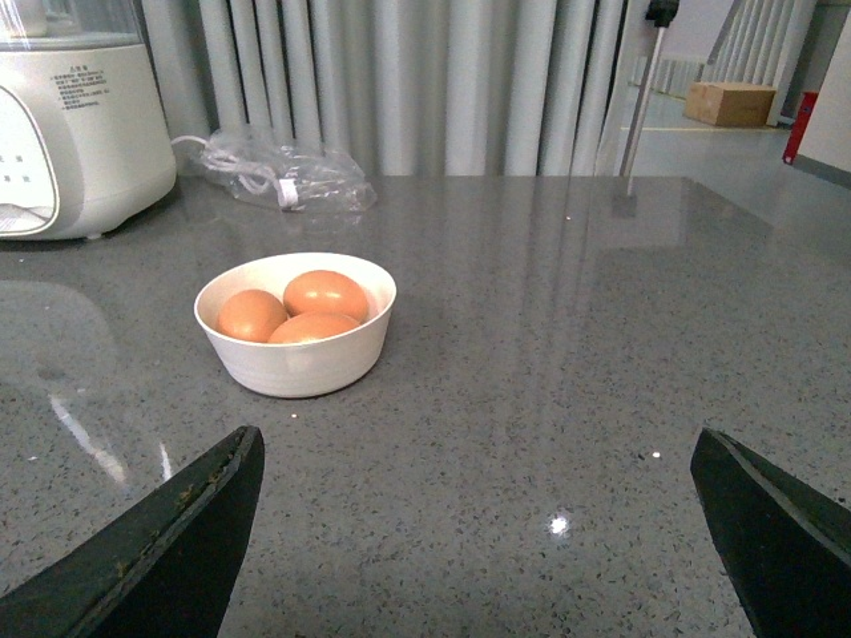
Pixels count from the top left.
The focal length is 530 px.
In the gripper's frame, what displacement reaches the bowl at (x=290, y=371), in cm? left 8.2, then down 9.7, then forward 16.1
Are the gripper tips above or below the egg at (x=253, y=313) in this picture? below
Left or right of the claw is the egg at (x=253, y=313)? left
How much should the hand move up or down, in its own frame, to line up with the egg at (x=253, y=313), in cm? down 8.1
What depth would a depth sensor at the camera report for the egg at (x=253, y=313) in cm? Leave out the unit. 31.4
